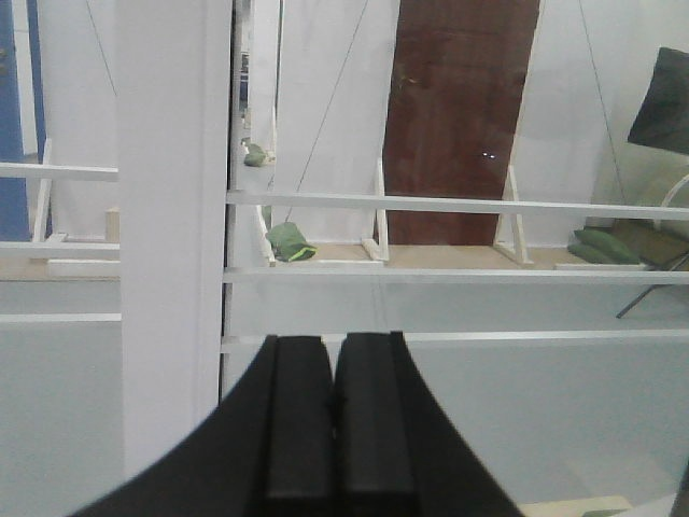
**Estimate the camera's range to the brown door near 464,107. Answer in centimetres.**
47 cm

**Range to the broad white stile near 172,215? Answer in centimetres.**
42 cm

**From the camera, how far is the point at 587,192? Answer in centimetres.**
50 cm

**Based on this photo, what's the distance between the brown door near 464,107 and the point at 140,369? Answer in centimetres.**
36 cm

**how far apart the broad white stile near 172,215 and the point at 120,414
Answer in centimetres.**
21 cm

**Relative to the camera, is the point at 140,369 nearer than the point at 331,421? (Y/N)**
N

**Farther one, the point at 374,463 or the point at 120,414?**
the point at 120,414

